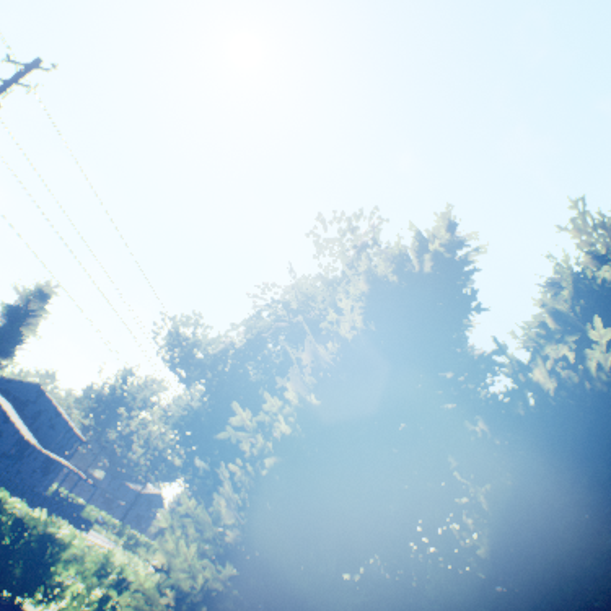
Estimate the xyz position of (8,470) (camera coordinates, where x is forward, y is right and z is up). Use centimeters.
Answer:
(5155, -2868, -1607)

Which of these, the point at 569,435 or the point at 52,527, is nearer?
the point at 569,435

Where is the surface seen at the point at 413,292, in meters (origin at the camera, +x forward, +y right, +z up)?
(11.75, 2.47, 0.28)

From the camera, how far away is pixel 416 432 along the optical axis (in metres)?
10.7

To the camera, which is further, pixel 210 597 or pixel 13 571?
pixel 13 571

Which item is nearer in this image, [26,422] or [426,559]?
[426,559]

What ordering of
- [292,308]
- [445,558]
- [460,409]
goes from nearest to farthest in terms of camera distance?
1. [445,558]
2. [292,308]
3. [460,409]

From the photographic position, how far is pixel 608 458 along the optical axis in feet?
28.8

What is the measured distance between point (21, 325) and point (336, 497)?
265 feet

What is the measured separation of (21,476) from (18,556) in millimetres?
50346

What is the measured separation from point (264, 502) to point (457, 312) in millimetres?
5893

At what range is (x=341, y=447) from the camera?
31.8 feet

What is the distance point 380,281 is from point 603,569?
6.64 metres

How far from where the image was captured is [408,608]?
804 centimetres

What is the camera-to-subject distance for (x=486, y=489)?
33.9 feet

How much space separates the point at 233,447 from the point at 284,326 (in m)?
6.38

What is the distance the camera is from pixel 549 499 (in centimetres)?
816

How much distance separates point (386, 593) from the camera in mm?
8698

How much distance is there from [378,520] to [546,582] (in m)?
3.18

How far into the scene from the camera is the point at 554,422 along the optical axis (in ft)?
30.2

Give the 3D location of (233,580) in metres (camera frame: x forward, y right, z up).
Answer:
(10.03, -1.35, -5.29)

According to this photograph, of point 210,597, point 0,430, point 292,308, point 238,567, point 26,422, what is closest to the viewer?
point 210,597

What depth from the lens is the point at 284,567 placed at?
928cm
